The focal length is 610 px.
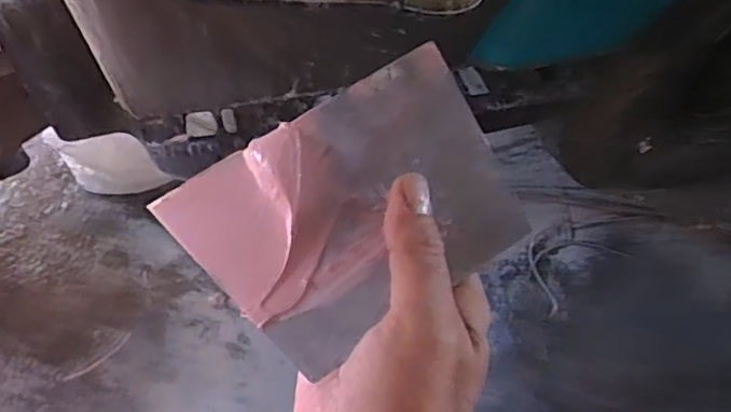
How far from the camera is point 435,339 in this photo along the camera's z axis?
0.728 feet

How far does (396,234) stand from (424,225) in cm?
1.2

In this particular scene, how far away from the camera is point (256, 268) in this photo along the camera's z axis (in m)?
0.25

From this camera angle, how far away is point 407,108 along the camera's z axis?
0.28 meters

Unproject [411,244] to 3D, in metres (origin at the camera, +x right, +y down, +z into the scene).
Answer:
(0.018, 0.015, 0.241)

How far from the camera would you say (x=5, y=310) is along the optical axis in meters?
0.87

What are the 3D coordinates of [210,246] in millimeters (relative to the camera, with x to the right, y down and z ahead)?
(-64, 17, 256)

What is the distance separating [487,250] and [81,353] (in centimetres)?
76.7

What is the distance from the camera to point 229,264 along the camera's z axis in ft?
0.83

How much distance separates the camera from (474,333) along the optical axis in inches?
9.41

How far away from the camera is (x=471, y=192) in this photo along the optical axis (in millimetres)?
268

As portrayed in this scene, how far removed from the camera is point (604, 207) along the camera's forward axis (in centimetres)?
104.4

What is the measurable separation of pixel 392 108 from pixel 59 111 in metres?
0.30

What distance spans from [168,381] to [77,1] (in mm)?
609

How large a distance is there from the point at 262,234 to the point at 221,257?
0.063 ft

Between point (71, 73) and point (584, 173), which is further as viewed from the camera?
point (584, 173)

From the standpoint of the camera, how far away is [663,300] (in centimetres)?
93.6

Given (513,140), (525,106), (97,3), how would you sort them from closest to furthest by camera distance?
(97,3), (525,106), (513,140)

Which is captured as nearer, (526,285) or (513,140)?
(526,285)

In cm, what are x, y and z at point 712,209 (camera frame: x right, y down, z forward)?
(62.8, 0.7, 111.4)

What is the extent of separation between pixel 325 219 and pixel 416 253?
0.04 m

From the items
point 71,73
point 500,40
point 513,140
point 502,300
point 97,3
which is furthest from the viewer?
point 513,140

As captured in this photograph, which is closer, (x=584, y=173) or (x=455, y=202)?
(x=455, y=202)
